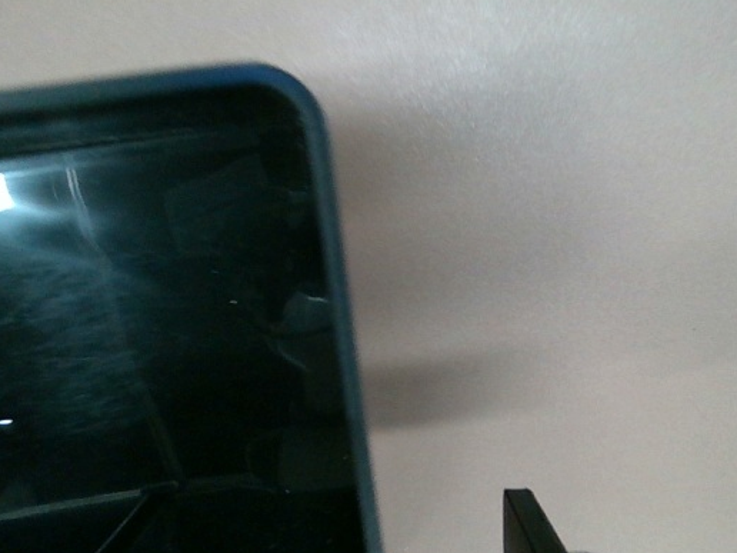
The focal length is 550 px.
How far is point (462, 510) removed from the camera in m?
0.252

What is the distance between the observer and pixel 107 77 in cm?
20.2

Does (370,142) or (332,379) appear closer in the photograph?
(370,142)

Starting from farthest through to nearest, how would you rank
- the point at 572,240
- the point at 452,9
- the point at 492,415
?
the point at 492,415 → the point at 572,240 → the point at 452,9

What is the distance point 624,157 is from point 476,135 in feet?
0.188

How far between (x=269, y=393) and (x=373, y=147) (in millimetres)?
111

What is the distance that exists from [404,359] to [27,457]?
0.569 feet

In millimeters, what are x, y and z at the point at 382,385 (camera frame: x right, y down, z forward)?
(6, 46, 235)

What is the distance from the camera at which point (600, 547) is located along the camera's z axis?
25.7 cm

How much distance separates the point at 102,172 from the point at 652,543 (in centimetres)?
29.4

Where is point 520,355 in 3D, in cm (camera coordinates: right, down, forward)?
(6.4, 3.3, 23.0)

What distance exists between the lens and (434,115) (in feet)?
0.670

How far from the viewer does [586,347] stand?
229mm

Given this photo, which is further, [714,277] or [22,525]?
[22,525]

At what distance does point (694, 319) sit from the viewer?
0.225 metres

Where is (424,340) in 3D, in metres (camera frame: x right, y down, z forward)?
(0.023, 0.027, 0.228)

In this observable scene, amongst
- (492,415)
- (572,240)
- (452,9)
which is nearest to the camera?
(452,9)

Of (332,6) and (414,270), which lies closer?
(332,6)

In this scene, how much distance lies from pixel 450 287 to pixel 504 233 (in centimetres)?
3.0

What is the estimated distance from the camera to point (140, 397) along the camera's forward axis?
23.6 centimetres

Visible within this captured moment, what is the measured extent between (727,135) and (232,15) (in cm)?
18.6

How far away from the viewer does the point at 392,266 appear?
0.721ft

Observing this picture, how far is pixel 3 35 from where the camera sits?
0.198m
